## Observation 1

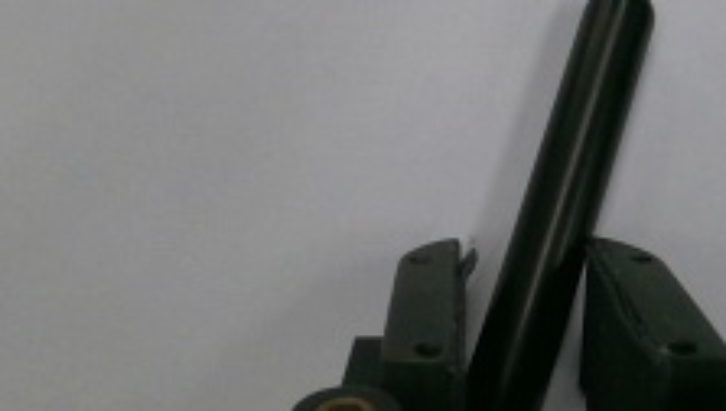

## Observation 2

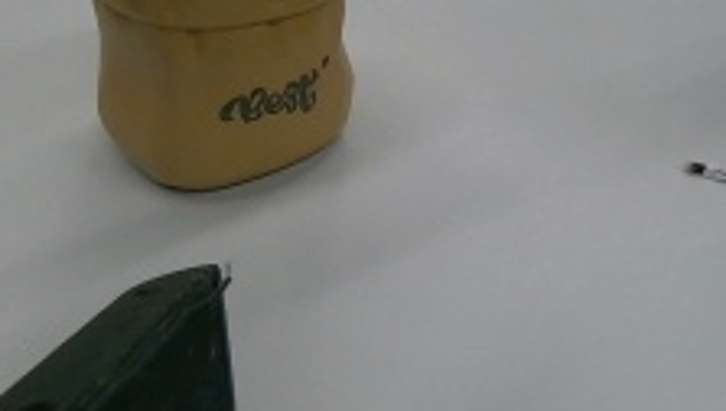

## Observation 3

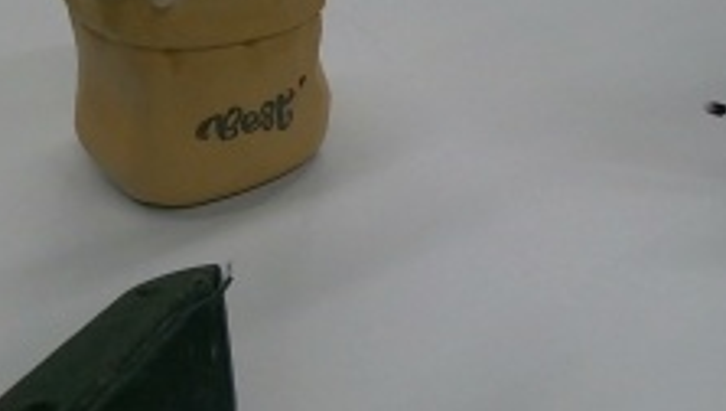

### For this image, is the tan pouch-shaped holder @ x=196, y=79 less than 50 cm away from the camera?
yes

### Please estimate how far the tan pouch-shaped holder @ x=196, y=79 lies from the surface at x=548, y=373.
13.6 cm

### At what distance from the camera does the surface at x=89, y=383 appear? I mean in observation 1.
11.6 cm

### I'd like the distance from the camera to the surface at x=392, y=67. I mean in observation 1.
12.3 cm

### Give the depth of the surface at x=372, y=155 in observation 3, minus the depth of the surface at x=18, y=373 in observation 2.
8.4 cm

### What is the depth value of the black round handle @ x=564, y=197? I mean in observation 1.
9.3 cm

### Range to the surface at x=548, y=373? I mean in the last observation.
20.4 cm

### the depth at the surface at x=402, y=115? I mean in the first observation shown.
12.0 cm

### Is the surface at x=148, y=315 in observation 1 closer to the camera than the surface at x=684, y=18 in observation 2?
yes

